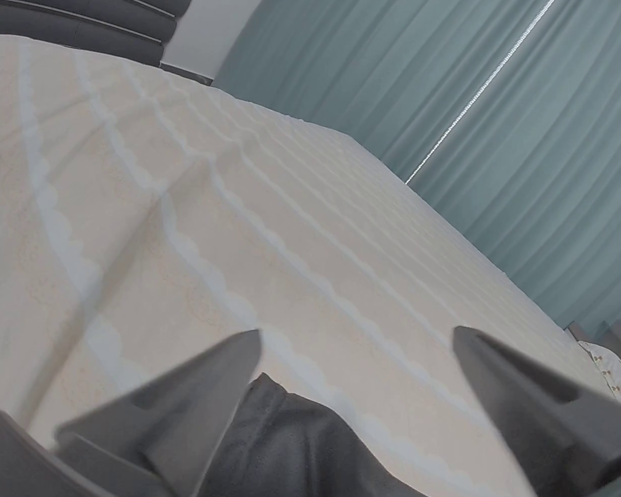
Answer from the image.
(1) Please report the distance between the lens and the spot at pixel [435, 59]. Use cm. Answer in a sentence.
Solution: The spot at pixel [435, 59] has a depth from the camera of 105.1 cm.
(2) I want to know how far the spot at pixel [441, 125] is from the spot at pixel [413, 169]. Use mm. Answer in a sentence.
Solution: The direct distance between the spot at pixel [441, 125] and the spot at pixel [413, 169] works out to 289 mm.
